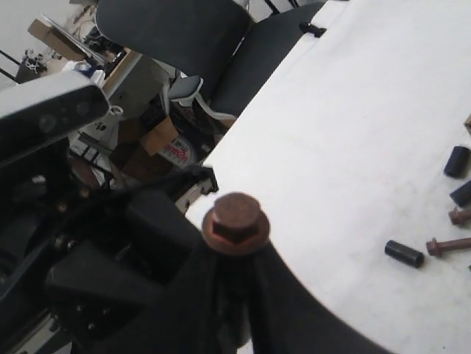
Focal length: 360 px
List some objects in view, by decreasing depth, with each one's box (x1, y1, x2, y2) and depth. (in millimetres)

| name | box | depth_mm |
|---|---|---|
| cardboard box | [110, 117, 178, 183] | 2058 |
| cardboard box | [28, 19, 85, 61] | 1751 |
| black office chair | [96, 0, 323, 119] | 1593 |
| black cylinder | [444, 146, 471, 178] | 379 |
| black cylinder | [385, 240, 425, 268] | 357 |

